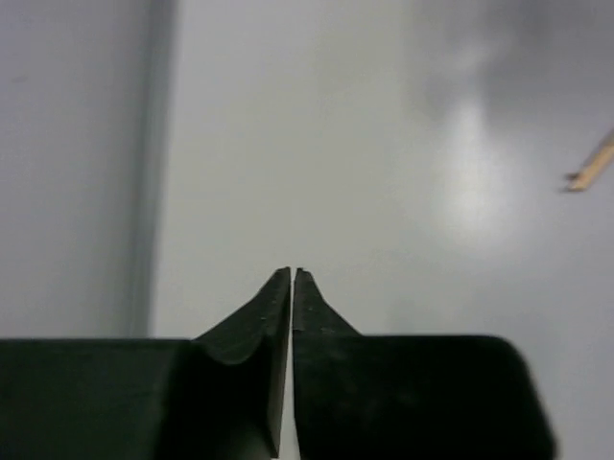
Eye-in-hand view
(1) Which object lies further away from the lens, the spot at pixel x=331, y=136 or the spot at pixel x=469, y=116?
Solution: spot at pixel x=331, y=136
(2) does the spot at pixel x=97, y=82 exceed 0.3 m in distance from the camera
Write 1 for yes and 0 for no.
Solution: 1
(3) Which one is deeper in the image, the spot at pixel x=342, y=323 or the spot at pixel x=33, y=315?
Solution: spot at pixel x=33, y=315
(4) So how far away from us is the spot at pixel x=593, y=434 in this picture in meters? Roughly is fine. Leave out the unit.
Solution: 0.27
(5) Depth reading at the spot at pixel x=260, y=285 in meters? Roughly is fine. Leave out the unit.
Solution: 0.40
